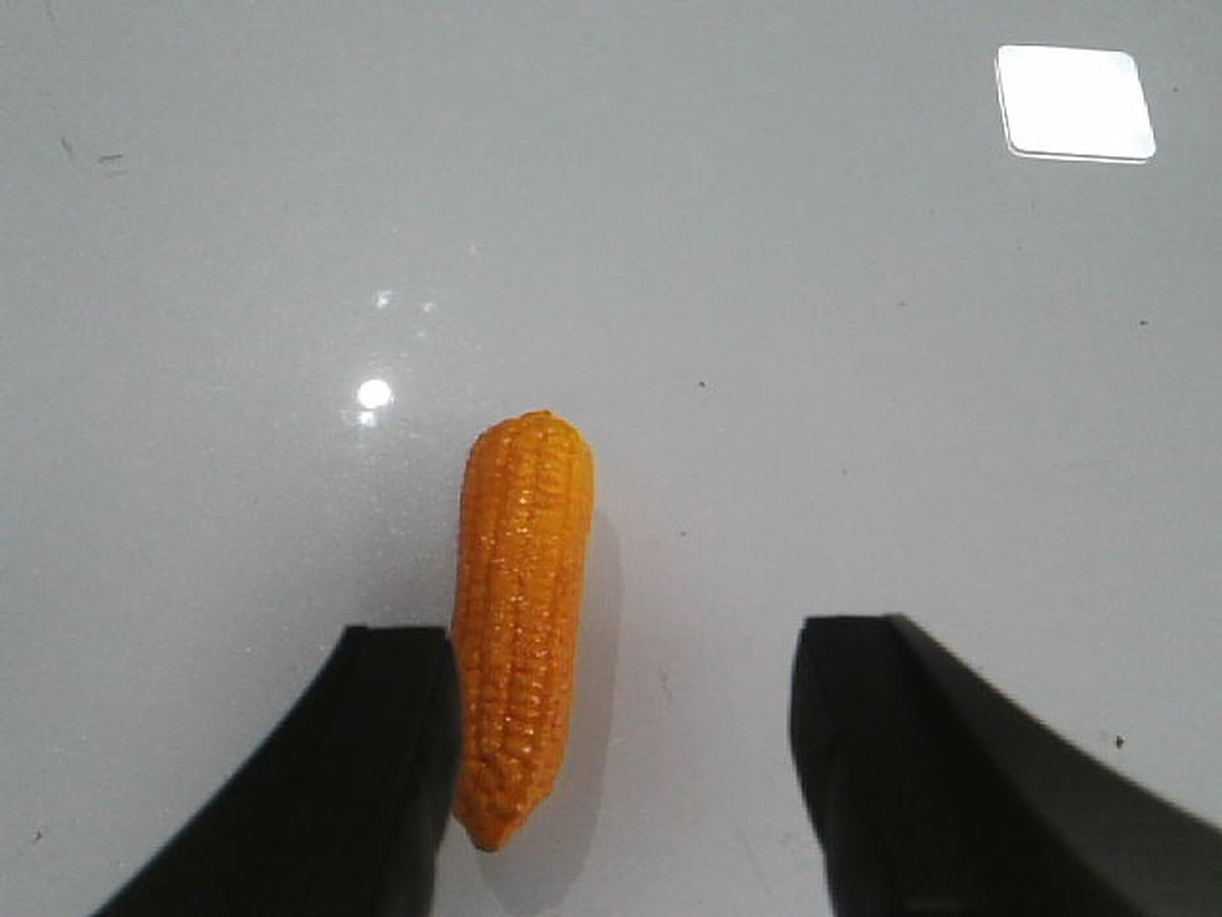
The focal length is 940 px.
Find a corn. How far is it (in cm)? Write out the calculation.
Location: (527, 488)
Opposite edges: (495, 849), (535, 414)
Size in pixels = √((535 - 495)² + (849 - 414)²) = 437 px
Physical size ≈ 13.4 cm
Distance = focal length × physical size / size in pixels = 940 × 13.4 / 437 = 28.8 cm
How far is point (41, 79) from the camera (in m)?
0.442
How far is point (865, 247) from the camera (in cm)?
40.7
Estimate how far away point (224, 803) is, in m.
0.081
